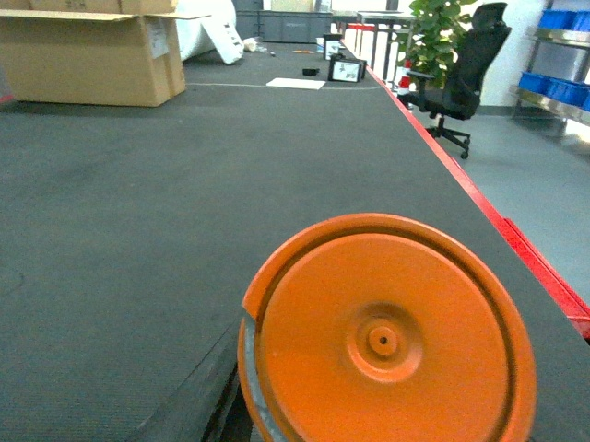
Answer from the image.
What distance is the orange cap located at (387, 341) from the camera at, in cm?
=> ~6.7 centimetres
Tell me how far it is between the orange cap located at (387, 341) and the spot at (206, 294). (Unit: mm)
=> ~398 millimetres
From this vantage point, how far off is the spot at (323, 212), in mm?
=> ~618 millimetres
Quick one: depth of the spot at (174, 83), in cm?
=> ~121.4 centimetres
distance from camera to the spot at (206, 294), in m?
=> ~0.439 metres
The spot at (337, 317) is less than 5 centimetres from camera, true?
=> no
